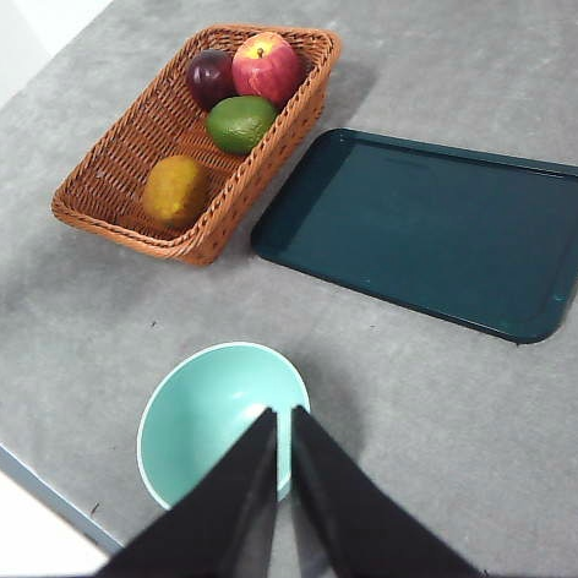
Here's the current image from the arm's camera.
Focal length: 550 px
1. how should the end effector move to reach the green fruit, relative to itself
left: 3.8 cm, then up: 3.2 cm, then forward: 44.5 cm
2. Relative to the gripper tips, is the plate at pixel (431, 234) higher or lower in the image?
higher
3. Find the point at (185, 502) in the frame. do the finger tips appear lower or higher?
higher
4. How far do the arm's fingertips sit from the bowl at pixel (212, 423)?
30.2 cm
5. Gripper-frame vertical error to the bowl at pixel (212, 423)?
down: 16.8 cm
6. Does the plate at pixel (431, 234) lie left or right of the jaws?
right
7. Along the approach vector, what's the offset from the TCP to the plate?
33.6 cm
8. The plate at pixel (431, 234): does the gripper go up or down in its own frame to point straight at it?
down
